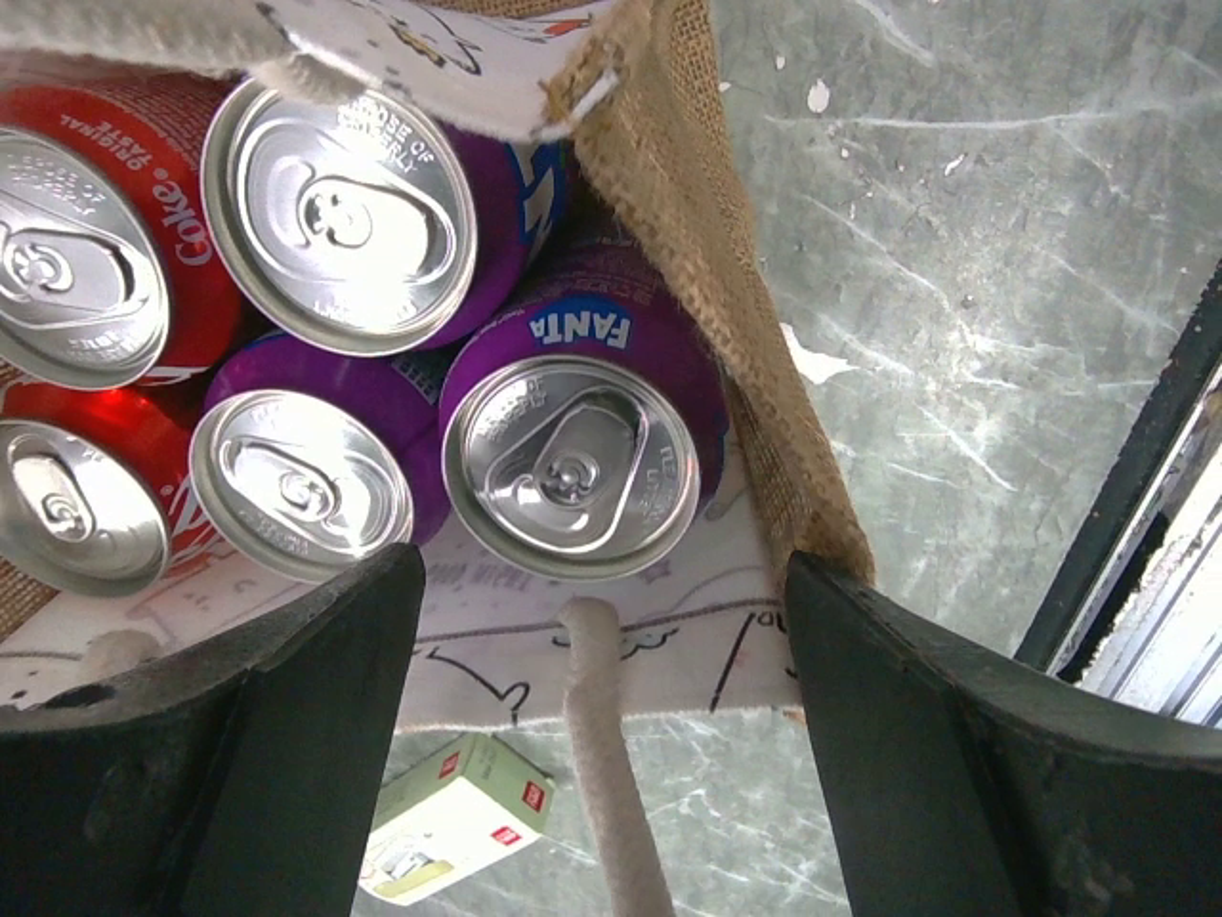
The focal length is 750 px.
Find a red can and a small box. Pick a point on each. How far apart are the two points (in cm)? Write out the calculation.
Red can: pixel (121, 295), depth ≈ 14.9 cm
Small box: pixel (472, 803), depth ≈ 36.2 cm
Difference across the image ≈ 20.1 cm
Depth difference = 36.2 - 14.9 = 21.3 cm
Distance = sqrt(difference across the image^2 + depth difference^2) = sqrt(20.1^2 + 21.3^2) = 29.3 cm
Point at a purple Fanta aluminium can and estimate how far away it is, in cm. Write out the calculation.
Location: (583, 405)
Edges: (489, 326), (692, 518)
Size in the image = sqrt((692 - 489)^2 + (518 - 326)^2) = 279 px
Actual size ≈ 5.6 cm
Depth = focal length * actual size / size in the image = 750 * 5.6 / 279 = 15.1 cm
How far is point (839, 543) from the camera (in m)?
0.128
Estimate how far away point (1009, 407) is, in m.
0.264
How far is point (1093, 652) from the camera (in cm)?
31.7
